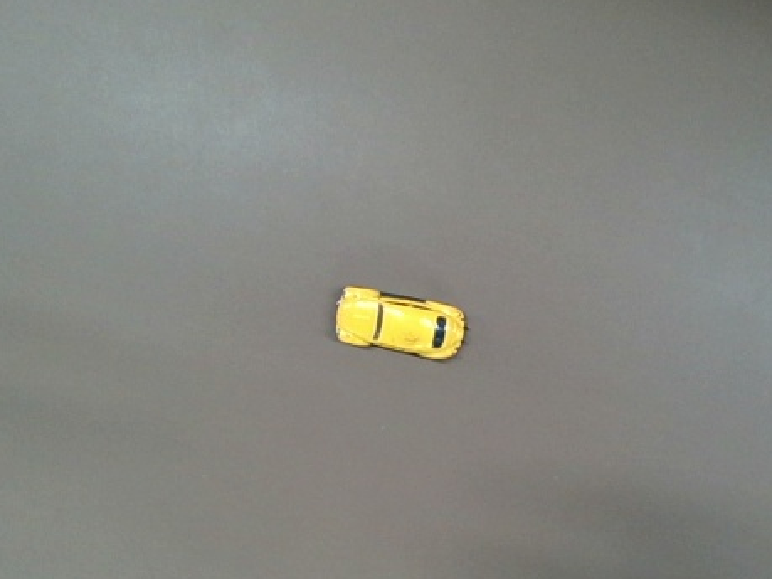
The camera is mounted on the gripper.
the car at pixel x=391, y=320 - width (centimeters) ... 4.6
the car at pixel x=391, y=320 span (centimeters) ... 10.8
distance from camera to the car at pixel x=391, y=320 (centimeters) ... 53.2
